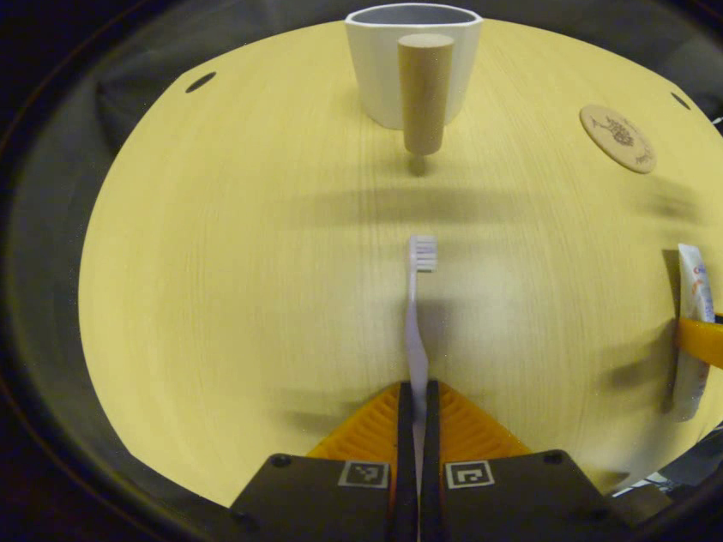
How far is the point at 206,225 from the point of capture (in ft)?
0.61

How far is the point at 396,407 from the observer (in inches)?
3.94

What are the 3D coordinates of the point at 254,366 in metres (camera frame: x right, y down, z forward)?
(-0.070, 0.067, 0.155)

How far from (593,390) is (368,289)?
164mm

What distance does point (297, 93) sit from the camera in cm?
20.8

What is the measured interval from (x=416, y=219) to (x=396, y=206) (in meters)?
0.01

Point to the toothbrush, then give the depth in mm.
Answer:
[418, 359], 136 mm

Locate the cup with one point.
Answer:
(411, 51)

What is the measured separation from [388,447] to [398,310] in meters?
0.09

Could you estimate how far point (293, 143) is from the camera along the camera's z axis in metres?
0.19

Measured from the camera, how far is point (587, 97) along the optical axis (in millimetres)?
161

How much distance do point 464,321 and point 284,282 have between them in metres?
0.11

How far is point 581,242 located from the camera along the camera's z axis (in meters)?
0.14

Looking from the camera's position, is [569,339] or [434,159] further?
[434,159]

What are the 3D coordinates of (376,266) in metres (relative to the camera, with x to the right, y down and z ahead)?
(0.008, -0.003, 0.154)

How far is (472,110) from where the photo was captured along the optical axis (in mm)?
174

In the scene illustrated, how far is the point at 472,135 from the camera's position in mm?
167

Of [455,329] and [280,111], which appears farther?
[280,111]
